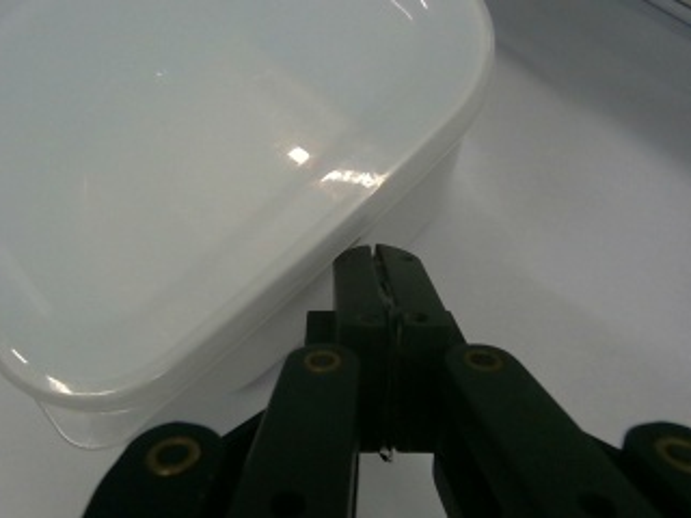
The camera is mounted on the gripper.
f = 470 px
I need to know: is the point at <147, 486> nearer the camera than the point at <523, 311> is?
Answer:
yes
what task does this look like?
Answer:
unclear, maybe pushing or opening the container
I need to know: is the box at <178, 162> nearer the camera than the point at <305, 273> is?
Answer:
no
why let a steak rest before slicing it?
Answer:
Resting helps the meat hold on to more of its juices when you cut it.
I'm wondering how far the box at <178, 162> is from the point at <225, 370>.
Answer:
about 7.5 cm
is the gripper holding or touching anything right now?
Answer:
It isn't holding anything; the jaws are closed right by the container's edge, and I can't tell if they're touching it.
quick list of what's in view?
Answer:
translucent plastic container, black gripper, white surface
